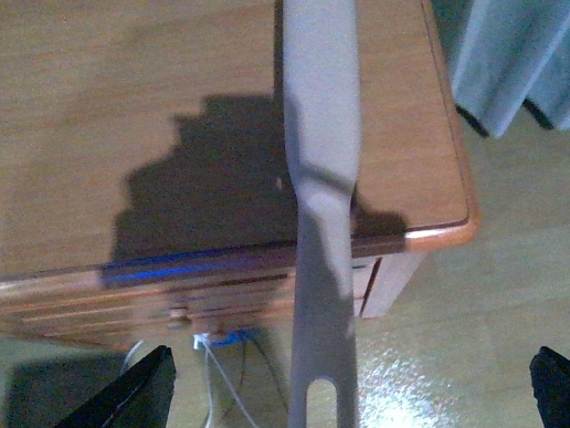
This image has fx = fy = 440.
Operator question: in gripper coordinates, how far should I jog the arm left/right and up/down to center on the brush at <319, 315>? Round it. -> left by 1 cm and down by 3 cm
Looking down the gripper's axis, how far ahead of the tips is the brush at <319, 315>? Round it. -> 6 cm
